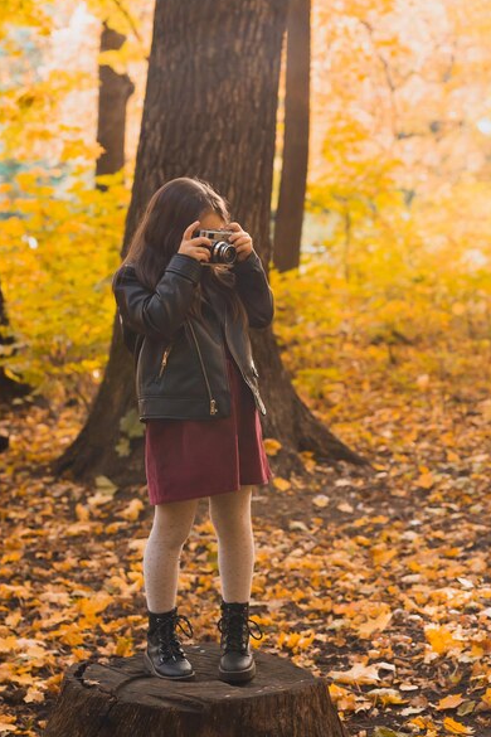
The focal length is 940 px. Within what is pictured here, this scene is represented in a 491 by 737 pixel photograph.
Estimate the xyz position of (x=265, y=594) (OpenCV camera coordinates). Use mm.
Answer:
(105, 1217, 5082)

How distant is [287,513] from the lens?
245 inches

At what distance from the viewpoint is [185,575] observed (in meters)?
5.31

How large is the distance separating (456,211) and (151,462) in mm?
10566

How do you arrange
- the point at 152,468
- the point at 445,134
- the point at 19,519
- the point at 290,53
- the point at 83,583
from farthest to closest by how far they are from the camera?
the point at 445,134, the point at 290,53, the point at 19,519, the point at 83,583, the point at 152,468

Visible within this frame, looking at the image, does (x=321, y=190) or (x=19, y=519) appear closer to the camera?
(x=19, y=519)

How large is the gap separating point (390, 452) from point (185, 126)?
10.6ft

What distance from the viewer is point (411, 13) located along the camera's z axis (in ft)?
57.9

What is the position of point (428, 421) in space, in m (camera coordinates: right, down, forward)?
(1.70, 0.49, 8.72)

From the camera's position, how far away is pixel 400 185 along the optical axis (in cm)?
1973

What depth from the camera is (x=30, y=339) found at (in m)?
8.00

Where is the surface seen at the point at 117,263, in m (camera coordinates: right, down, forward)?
(-1.07, -0.88, 7.90)

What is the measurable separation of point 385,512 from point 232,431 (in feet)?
11.5

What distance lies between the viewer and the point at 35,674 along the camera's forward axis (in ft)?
13.6

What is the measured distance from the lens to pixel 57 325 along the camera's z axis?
306 inches

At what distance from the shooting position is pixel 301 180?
10.6 meters

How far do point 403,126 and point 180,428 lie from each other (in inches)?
688

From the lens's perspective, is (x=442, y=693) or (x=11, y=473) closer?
(x=442, y=693)

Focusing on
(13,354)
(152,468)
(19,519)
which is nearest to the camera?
(152,468)

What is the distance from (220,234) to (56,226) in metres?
5.46

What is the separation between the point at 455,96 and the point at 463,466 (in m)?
12.6

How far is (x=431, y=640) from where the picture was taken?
4.26 m

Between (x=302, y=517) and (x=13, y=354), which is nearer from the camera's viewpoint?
(x=302, y=517)
